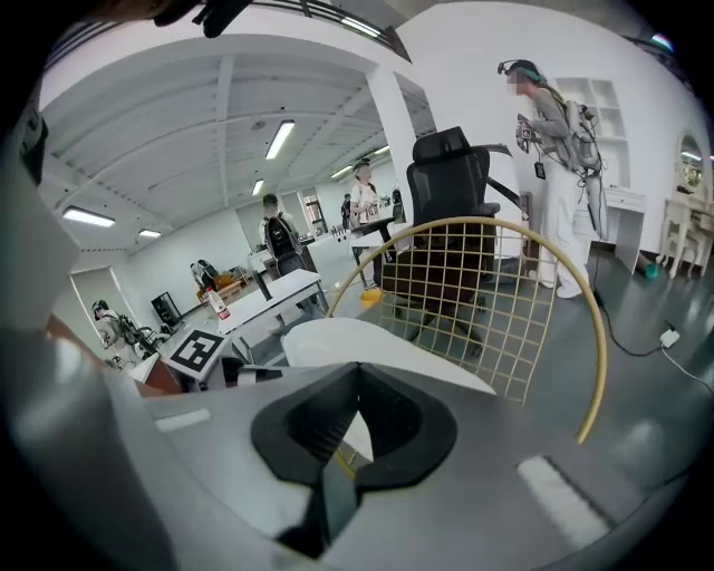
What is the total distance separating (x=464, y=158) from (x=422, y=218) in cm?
41.7

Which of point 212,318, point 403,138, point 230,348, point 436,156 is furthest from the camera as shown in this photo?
point 212,318

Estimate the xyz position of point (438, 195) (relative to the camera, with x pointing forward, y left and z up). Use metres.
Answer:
(0.855, -0.459, 0.495)

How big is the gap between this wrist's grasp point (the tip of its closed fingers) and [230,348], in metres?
0.172

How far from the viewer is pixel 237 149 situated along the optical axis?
7.234 feet

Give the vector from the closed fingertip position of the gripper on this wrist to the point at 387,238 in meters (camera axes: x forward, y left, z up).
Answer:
(0.851, -0.174, 0.308)

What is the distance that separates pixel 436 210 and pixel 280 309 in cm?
109.3

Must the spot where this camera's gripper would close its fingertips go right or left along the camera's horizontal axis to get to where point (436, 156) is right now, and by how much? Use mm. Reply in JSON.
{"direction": "right", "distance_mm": 452}

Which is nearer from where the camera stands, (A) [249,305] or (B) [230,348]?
(B) [230,348]

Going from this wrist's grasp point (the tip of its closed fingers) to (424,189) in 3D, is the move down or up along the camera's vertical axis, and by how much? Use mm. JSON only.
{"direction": "up", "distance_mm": 616}

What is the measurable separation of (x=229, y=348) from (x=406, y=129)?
2187 mm

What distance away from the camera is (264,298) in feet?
3.294

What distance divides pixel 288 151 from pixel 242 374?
450.5 centimetres

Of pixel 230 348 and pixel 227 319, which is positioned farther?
pixel 227 319

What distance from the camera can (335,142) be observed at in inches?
134.26

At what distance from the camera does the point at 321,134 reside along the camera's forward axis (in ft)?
9.162

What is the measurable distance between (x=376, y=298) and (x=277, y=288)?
0.887 meters

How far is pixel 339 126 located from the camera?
2.733m

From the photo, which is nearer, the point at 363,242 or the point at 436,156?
the point at 436,156

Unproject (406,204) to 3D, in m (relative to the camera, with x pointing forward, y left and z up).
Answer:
(1.733, -0.526, 0.853)

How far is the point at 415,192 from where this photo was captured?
37.95 inches

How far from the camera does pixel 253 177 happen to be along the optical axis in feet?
12.059

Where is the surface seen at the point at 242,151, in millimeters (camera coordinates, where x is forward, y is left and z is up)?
(2329, 2202, 2475)

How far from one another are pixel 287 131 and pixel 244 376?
2.985 m

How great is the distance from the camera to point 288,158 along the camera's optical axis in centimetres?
347.9

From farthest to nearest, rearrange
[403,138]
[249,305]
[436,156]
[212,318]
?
[212,318] → [403,138] → [249,305] → [436,156]

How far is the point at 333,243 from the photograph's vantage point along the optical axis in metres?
4.115
